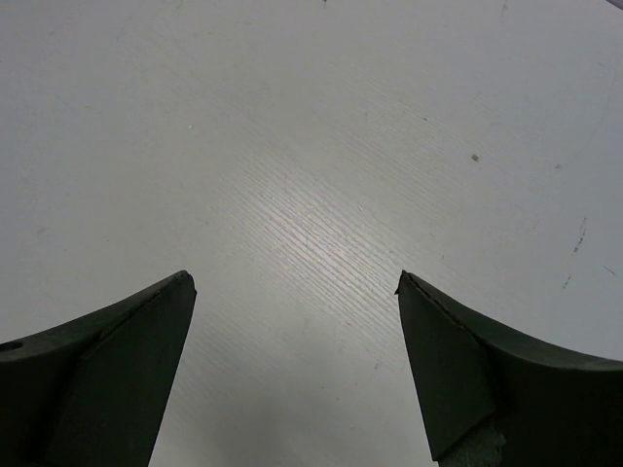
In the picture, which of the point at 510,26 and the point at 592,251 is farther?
the point at 510,26

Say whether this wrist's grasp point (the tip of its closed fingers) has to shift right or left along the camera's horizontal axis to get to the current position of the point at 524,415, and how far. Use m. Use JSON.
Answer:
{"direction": "right", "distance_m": 0.041}

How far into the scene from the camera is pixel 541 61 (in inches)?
13.80

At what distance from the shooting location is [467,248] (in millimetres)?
315

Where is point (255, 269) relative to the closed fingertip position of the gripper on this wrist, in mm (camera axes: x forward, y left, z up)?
(161, 39, -8)

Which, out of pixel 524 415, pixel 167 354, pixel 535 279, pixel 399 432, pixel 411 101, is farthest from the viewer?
pixel 411 101

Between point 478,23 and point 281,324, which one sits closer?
point 281,324

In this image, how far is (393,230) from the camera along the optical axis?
31.8cm

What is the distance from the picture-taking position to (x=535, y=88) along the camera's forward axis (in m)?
0.345

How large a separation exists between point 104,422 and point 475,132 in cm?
34.4

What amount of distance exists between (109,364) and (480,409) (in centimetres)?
8.3

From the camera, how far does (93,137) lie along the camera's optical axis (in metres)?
0.333

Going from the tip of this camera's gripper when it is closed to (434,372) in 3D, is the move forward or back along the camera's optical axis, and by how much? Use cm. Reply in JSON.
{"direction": "back", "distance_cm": 4.3}

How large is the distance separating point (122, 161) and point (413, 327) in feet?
0.979

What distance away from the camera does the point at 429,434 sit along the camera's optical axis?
112 mm

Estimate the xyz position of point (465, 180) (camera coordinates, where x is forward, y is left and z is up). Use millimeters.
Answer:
(327, -133, 51)

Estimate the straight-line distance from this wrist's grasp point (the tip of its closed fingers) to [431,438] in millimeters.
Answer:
70

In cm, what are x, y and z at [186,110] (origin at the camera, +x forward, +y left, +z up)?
(33.9, 11.2, 11.5)

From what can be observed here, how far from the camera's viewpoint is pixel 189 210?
0.320m

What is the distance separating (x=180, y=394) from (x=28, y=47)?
1.130 feet

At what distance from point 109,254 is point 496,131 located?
0.350m

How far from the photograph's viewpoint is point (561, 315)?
1.000 ft

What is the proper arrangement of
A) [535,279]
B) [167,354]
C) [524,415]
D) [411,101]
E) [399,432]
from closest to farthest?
[524,415], [167,354], [399,432], [535,279], [411,101]

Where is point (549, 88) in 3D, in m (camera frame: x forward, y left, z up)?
(0.345, -0.218, 0.139)

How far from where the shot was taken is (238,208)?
32.1 centimetres

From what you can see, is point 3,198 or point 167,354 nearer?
point 167,354

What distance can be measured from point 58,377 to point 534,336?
0.327m
